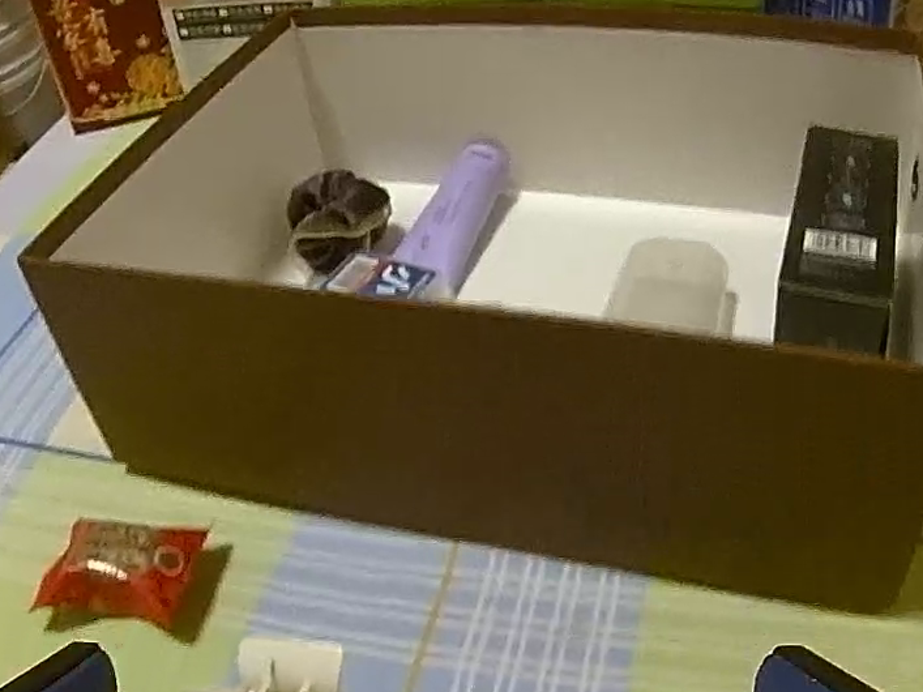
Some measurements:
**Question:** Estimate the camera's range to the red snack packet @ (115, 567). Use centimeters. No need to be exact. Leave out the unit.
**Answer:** 36

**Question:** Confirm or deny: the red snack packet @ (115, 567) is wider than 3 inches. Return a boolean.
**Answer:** False

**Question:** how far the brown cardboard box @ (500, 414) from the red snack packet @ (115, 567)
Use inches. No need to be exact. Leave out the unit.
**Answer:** 6

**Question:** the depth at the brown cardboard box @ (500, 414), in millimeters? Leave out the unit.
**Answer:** 314

